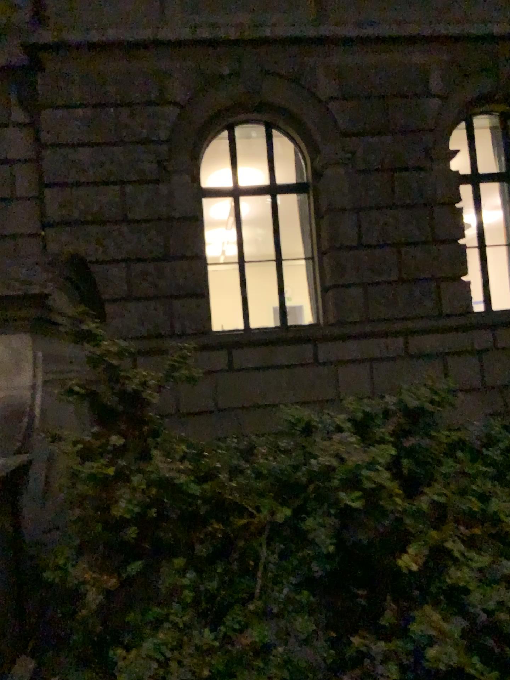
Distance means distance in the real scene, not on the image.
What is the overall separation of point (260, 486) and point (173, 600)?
0.46 metres

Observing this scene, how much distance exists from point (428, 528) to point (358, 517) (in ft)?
0.70

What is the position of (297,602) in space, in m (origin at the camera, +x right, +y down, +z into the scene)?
(0.13, 0.80, 1.69)

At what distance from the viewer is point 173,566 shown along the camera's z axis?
6.06 ft

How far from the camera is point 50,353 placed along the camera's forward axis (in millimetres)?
3738

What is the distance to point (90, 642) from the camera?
2.42m

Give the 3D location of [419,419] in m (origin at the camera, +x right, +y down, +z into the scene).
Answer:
(0.45, 0.24, 1.55)

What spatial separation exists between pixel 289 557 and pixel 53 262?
7.85 ft

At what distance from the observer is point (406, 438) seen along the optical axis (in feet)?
5.36

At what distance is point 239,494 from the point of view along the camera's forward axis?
6.28 feet

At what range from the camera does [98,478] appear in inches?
68.3

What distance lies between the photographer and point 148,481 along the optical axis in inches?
69.2

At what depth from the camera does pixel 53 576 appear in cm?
204

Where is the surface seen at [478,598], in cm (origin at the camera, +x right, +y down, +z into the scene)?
(48, 57, 122)

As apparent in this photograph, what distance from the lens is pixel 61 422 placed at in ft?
12.8
